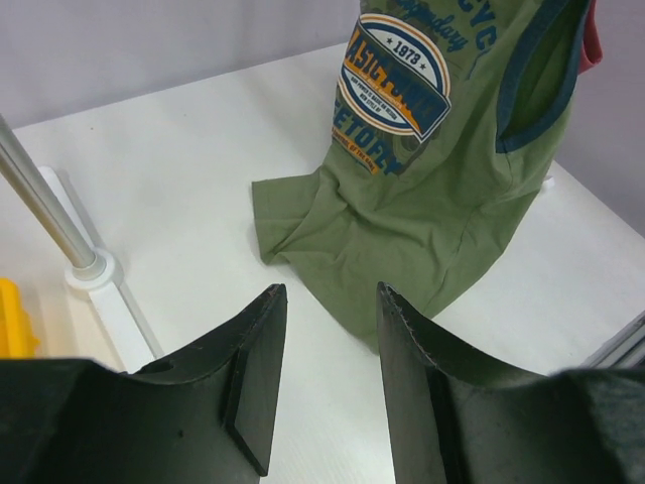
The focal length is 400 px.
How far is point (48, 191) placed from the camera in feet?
1.132

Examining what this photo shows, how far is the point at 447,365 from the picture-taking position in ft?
0.241

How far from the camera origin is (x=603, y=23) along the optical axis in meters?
0.578

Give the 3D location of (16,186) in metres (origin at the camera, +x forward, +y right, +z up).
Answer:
(0.321, -0.256, 0.047)

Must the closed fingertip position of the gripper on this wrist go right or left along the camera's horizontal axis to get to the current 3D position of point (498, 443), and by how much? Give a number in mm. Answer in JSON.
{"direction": "right", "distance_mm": 20}

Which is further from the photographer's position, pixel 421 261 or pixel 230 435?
pixel 421 261

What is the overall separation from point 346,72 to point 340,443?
45.2 cm

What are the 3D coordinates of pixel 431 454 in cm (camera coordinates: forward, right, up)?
(6.8, 1.8, -3.7)

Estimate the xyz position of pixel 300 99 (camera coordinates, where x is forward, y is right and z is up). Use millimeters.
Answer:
(697, -48, 254)

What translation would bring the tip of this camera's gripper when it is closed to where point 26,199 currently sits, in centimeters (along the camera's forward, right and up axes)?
(18.5, -25.9, 5.6)

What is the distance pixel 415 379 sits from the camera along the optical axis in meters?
0.079

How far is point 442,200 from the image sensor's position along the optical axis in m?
0.538

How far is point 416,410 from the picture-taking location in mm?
78

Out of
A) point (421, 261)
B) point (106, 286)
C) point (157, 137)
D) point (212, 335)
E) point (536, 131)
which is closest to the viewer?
point (212, 335)

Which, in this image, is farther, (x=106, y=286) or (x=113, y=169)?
(x=113, y=169)

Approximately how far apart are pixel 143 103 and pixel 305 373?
0.511 metres

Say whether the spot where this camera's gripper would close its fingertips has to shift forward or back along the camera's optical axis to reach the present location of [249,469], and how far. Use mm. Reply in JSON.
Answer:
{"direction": "back", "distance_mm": 61}

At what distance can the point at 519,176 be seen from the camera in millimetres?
438

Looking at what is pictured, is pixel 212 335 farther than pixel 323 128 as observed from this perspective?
No

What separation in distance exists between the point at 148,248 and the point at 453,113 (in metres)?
0.410

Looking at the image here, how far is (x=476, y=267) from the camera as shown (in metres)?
0.539

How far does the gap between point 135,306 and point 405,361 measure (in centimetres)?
45.1

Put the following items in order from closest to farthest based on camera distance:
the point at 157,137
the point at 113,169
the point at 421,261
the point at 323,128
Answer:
the point at 421,261
the point at 113,169
the point at 157,137
the point at 323,128

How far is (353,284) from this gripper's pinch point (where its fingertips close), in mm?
345

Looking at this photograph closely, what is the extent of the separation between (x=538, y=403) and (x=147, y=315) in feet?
1.596

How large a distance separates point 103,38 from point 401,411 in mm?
677

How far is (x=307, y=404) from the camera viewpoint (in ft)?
1.403
